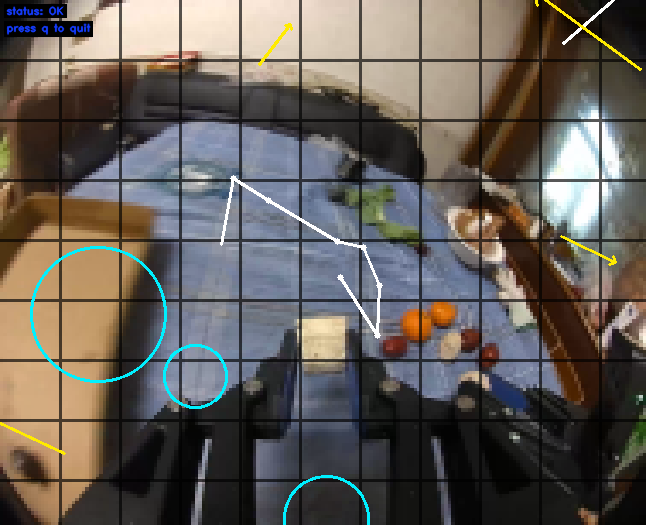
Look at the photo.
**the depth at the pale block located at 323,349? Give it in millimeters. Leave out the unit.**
103

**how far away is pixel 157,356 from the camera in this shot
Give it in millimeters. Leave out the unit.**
146

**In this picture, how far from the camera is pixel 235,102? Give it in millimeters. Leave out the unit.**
1001

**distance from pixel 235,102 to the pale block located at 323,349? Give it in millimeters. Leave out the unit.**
1345

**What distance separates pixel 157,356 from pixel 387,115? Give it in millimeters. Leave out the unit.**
1588

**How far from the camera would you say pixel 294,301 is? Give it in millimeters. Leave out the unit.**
233

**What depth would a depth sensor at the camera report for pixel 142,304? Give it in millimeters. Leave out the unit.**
168

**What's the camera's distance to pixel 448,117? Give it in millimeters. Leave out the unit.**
1232

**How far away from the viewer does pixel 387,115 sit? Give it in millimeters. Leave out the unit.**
1255

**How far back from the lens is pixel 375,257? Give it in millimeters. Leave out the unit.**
317

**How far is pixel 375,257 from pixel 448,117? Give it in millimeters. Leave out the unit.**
1542

